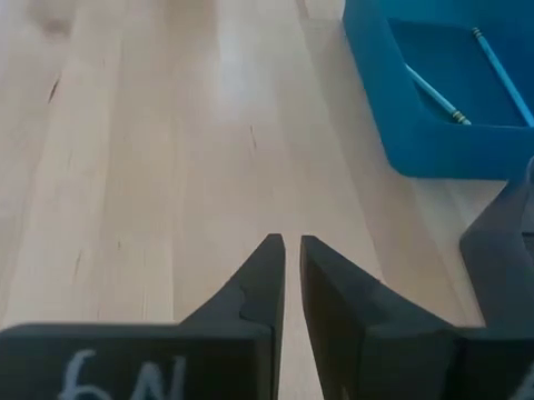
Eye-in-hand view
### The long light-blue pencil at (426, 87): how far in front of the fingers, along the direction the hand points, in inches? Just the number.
11

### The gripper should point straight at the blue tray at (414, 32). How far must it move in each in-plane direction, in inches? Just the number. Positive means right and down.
7, -4

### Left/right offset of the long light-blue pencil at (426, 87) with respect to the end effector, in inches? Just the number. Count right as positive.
6

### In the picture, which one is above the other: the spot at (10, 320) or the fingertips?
The fingertips.

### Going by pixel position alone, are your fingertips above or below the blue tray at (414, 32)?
Below.

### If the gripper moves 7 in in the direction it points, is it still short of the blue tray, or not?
Yes.

